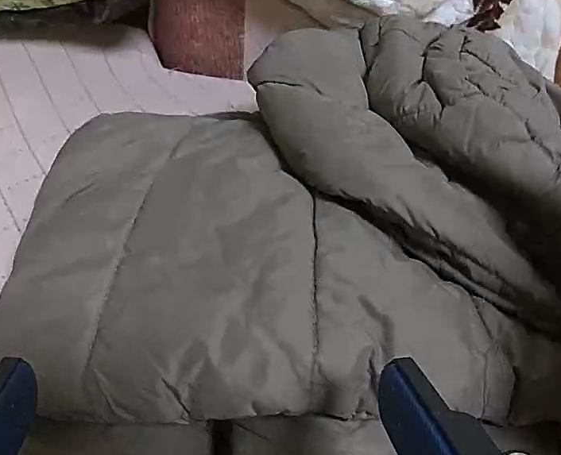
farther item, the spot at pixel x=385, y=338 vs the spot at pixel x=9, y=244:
the spot at pixel x=9, y=244
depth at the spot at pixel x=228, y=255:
7 in
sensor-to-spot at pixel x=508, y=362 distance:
6 in
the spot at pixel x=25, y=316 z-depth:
6 in
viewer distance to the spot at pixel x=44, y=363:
6 in
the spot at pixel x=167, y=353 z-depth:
6 in
